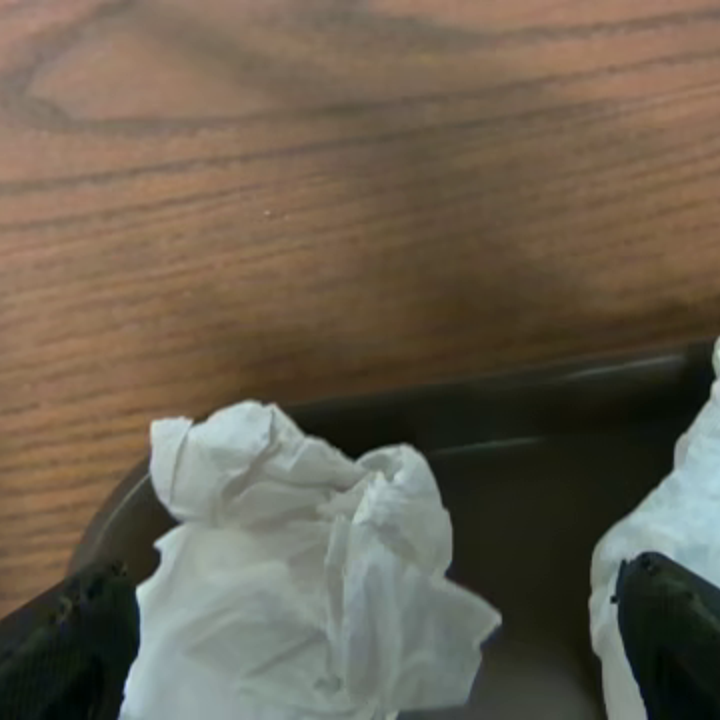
Along the line the hand is pointing, how far ahead of the fingertips does the white tissue at (309, 621) lie? Answer: 1.6 centimeters
Left or right of the gripper: the dark brown serving tray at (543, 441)? Answer: right
Is the closest approach of the TCP's axis to the white tissue at (309, 621) within 5 centimeters? Reply YES or NO. Answer: YES
